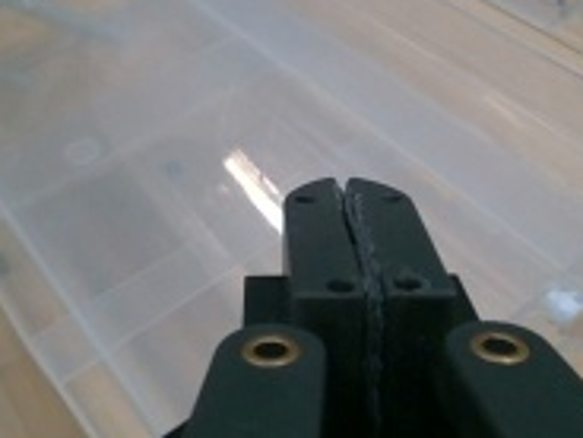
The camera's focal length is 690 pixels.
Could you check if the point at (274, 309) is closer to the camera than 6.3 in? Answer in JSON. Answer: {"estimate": true}
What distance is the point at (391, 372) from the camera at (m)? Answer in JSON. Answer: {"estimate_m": 0.080}
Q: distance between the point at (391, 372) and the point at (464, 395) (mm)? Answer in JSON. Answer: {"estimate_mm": 15}
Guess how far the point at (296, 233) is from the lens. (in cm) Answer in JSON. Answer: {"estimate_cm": 9.5}
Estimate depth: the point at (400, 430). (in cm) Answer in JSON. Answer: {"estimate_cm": 8.1}
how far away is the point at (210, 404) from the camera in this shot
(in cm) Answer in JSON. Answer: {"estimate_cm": 6.3}
